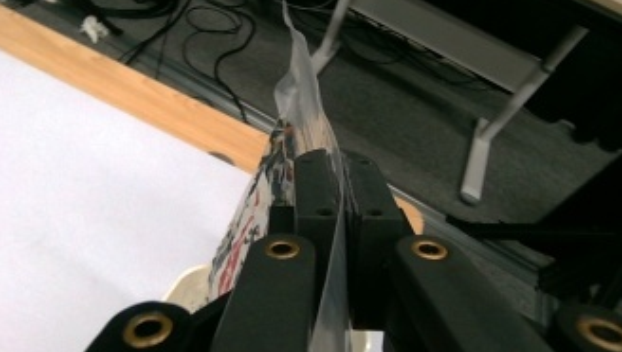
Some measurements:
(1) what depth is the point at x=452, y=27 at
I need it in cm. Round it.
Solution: ~145cm
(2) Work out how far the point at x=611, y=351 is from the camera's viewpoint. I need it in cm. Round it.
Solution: ~5cm
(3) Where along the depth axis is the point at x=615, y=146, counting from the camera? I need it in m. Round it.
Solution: ~1.90m
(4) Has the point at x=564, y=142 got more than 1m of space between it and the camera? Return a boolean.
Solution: True
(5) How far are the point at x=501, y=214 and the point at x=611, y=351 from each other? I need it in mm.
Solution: ~1531mm
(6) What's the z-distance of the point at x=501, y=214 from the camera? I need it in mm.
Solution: ~1451mm
